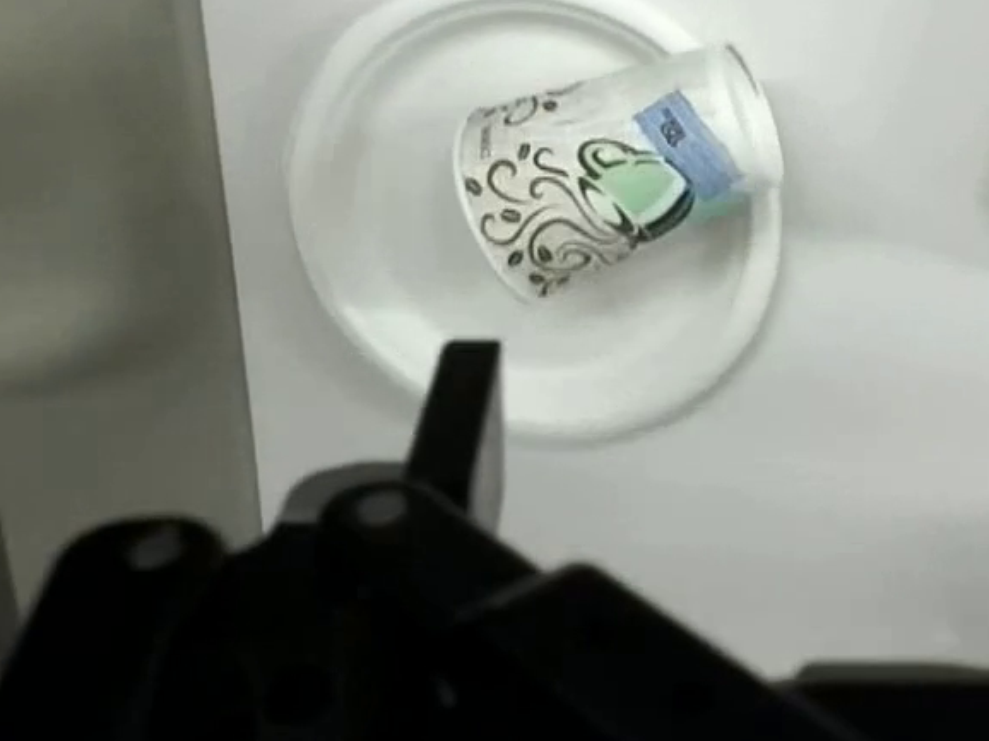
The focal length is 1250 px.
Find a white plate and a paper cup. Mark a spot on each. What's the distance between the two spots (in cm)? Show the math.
White plate: at (625, 344), depth: about 60.0 cm
Paper cup: at (625, 156), depth: about 52.2 cm
Gap in the image plane: about 8.4 cm
Depth gap = 60.0 - 52.2 = 7.8 cm
Total distance = sqrt(gap in the image plane^2 + depth gap^2) = sqrt(8.4^2 + 7.8^2) = 11.5 cm
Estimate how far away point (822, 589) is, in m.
0.637
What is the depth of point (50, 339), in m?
0.468
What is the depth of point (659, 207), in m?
0.521
